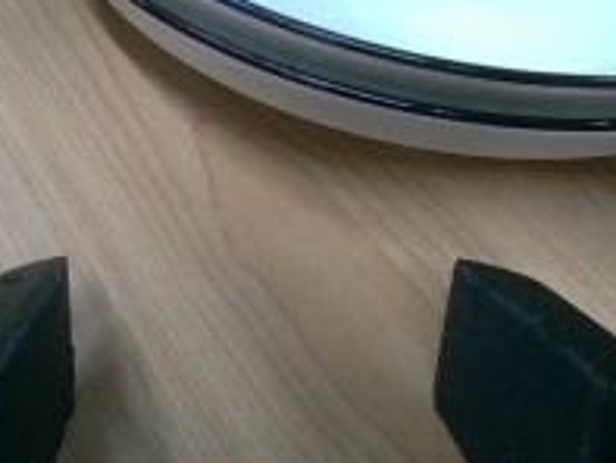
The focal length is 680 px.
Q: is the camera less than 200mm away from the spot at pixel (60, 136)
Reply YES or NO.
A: YES
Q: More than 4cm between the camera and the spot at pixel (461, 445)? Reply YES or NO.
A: YES
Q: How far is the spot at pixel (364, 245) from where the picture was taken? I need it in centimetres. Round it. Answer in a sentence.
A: The estimated depth of the spot at pixel (364, 245) from the camera is 12cm.
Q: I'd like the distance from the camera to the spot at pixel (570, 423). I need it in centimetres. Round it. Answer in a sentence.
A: In this image, the depth of the spot at pixel (570, 423) is roughly 7cm.
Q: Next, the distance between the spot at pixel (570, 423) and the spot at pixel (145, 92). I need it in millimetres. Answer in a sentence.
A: The spot at pixel (570, 423) and the spot at pixel (145, 92) sit about 101mm from each other.
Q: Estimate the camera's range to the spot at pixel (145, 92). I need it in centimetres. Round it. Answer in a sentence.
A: In this image, the depth of the spot at pixel (145, 92) is roughly 14cm.
